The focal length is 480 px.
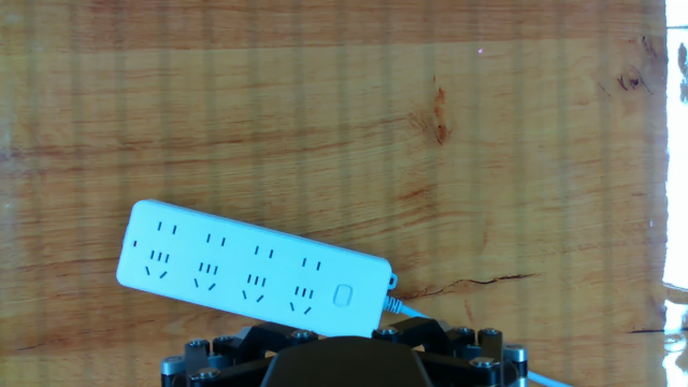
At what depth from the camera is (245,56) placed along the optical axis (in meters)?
0.440

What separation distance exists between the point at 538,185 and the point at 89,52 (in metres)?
0.423

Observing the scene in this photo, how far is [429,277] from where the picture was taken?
446mm

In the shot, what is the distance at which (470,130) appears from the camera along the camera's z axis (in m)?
0.445

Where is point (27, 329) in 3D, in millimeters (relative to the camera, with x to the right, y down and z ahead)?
(-291, 117, 440)

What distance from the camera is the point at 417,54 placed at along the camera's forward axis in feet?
1.453

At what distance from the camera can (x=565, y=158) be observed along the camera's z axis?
44.7 cm

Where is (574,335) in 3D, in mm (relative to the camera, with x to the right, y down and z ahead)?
(209, 125, 450)

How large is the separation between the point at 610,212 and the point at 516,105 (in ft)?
0.428

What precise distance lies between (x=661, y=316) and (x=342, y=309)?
298mm

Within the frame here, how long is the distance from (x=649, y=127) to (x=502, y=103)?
0.138 metres

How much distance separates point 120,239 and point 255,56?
0.673ft

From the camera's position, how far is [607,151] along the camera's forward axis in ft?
1.467

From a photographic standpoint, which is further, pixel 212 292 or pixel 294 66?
pixel 294 66

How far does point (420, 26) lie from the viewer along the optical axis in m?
0.442

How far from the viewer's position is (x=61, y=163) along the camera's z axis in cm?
43.9

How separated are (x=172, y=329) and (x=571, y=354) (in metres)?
0.366

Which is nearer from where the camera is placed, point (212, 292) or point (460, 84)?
point (212, 292)

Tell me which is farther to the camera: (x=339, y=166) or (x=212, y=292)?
(x=339, y=166)

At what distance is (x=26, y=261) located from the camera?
439 mm

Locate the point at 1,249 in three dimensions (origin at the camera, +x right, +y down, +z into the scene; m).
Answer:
(-0.313, 0.045, 0.439)
